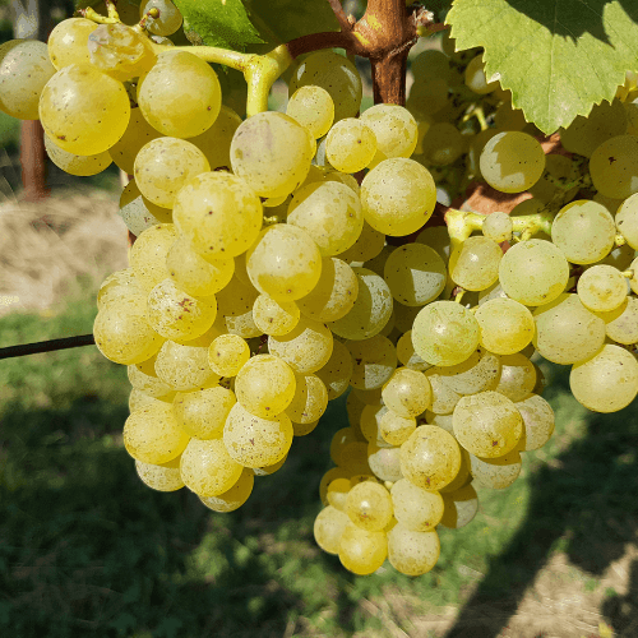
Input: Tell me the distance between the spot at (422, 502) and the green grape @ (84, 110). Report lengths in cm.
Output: 10.6
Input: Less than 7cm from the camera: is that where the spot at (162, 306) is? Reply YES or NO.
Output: NO
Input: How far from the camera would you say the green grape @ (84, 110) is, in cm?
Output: 13.9
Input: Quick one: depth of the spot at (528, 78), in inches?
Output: 5.9
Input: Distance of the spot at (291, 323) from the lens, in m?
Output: 0.148
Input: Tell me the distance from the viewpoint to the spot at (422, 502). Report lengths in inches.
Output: 7.2
